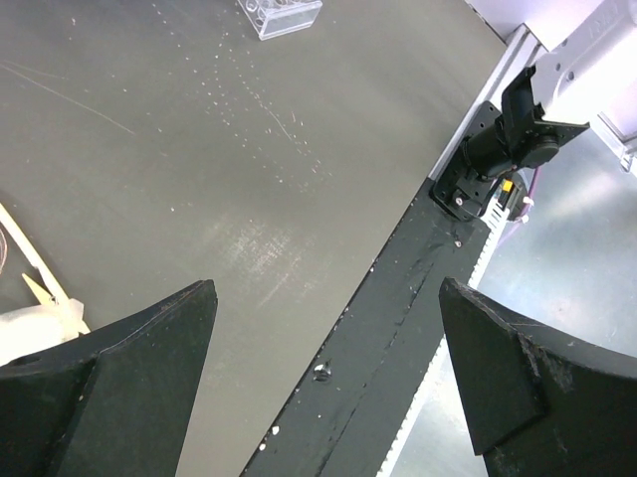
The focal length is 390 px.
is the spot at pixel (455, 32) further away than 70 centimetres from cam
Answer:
nope
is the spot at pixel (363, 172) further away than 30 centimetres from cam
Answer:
yep
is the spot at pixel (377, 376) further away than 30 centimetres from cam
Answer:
yep
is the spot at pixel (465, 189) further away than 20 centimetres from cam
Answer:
yep
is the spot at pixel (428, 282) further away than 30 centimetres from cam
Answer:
yep
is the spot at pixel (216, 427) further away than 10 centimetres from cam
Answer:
yep
